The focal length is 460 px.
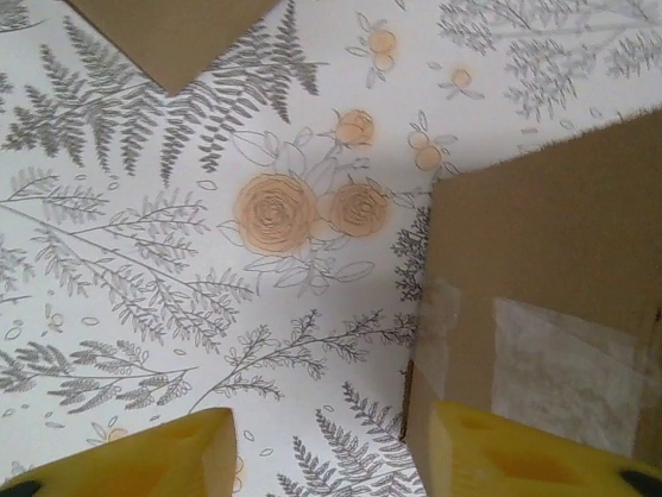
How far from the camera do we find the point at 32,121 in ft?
0.740

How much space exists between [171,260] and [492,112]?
0.176 m

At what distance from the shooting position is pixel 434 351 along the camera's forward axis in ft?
0.632

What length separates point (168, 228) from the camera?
229 millimetres

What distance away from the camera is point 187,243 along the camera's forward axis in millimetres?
229

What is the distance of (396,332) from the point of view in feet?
0.764

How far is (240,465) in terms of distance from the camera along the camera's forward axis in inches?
9.13

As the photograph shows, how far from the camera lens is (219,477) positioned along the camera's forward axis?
0.082 metres

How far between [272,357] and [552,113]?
0.185m

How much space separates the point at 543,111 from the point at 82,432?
0.283 meters

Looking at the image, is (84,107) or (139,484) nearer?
(139,484)

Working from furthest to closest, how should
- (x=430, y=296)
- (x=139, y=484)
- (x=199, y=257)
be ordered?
(x=199, y=257) → (x=430, y=296) → (x=139, y=484)

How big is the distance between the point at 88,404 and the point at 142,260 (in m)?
0.079

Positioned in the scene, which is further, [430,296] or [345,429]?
[345,429]

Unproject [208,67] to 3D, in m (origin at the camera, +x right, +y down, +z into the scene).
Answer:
(-0.060, -0.089, 0.228)

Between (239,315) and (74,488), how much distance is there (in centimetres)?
16.8

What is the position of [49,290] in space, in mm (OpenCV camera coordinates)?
(-142, 21, 227)

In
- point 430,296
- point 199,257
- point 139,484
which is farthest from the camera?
point 199,257

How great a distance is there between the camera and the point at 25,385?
0.228 metres

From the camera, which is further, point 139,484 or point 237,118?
point 237,118

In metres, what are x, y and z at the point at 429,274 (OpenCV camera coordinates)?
(0.046, 0.012, 0.217)

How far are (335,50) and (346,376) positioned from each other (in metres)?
0.162

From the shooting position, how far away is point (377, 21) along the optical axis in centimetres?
23.0
